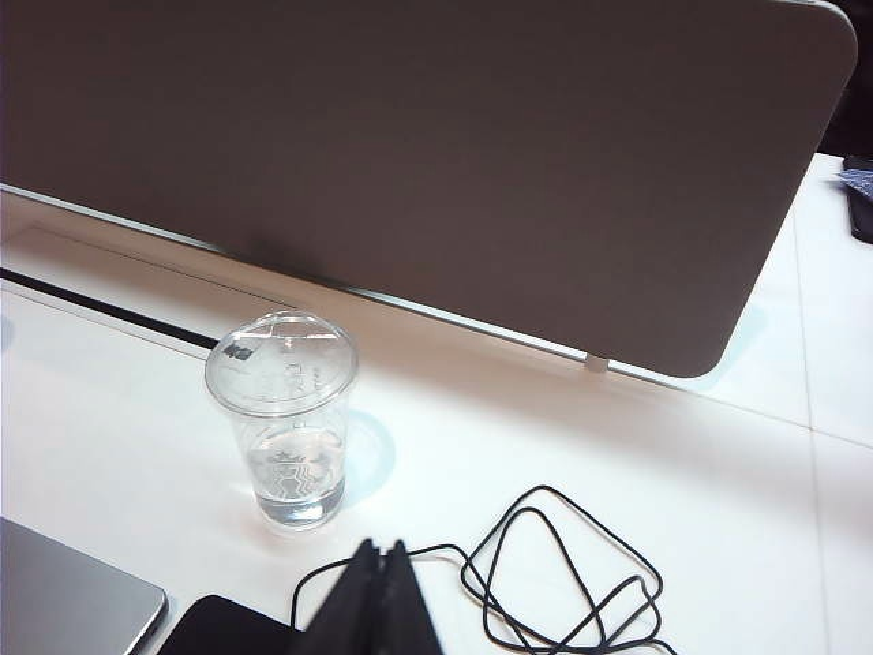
1. From the wrist camera, does the cup show up left or right of the gripper?
Left.
2. State the distance between the gripper fingertips and the silver-grey Dell laptop. (in meters)
0.400 m.
3. What's the approach distance from the fingertips to the cup? (in meters)
0.249 m.
